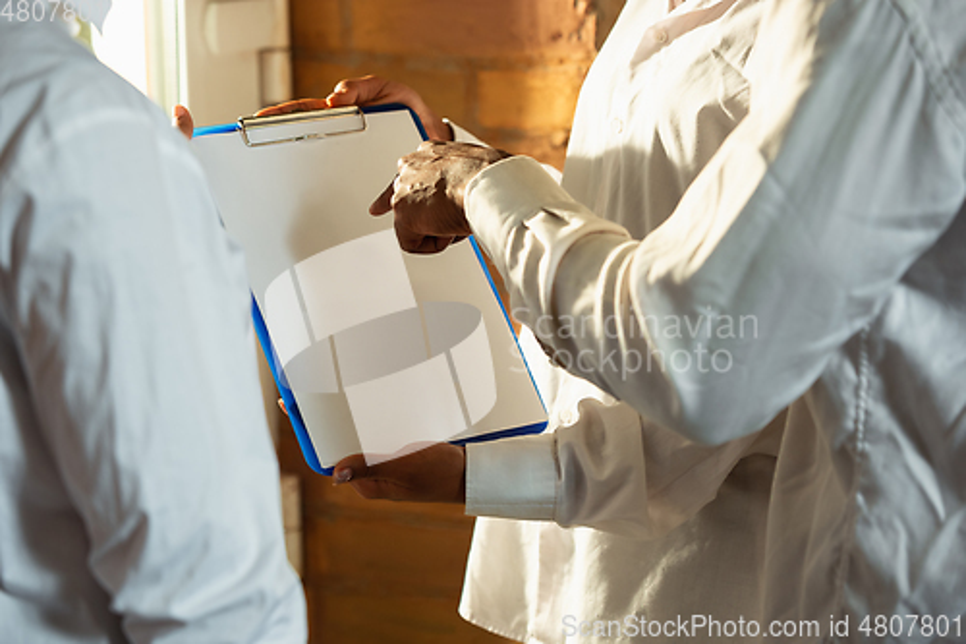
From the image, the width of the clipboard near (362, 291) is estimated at 21.0 cm.
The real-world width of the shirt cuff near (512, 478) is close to 6.8 cm.
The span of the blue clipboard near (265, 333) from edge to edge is 20.4 cm.
